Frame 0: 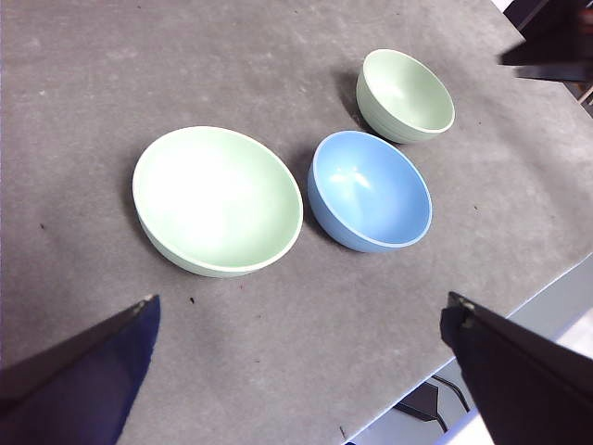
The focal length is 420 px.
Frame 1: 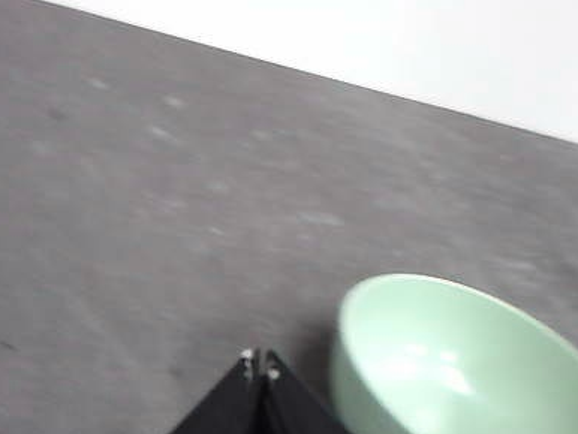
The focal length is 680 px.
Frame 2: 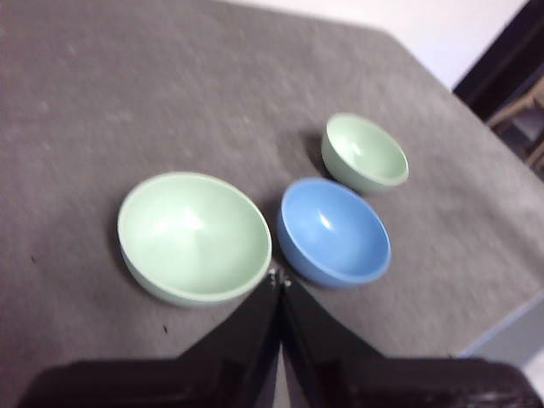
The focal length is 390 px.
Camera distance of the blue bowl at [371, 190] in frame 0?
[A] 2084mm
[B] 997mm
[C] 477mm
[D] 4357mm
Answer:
C
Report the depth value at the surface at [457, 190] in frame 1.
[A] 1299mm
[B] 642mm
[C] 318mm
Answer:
B
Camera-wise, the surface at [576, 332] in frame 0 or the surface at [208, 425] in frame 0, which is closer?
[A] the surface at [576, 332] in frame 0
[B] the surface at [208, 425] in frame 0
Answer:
B
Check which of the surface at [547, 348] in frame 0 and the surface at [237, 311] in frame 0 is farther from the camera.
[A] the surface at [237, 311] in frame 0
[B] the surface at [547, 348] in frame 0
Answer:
A
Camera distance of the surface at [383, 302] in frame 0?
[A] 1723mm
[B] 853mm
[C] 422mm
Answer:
C
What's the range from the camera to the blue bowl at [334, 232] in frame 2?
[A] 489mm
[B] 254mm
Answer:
A
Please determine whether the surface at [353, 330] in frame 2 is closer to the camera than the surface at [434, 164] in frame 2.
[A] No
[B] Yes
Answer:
B
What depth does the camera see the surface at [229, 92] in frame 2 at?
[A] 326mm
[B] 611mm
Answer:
B
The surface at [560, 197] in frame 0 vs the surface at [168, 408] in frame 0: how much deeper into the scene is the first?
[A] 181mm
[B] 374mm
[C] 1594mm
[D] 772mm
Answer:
B
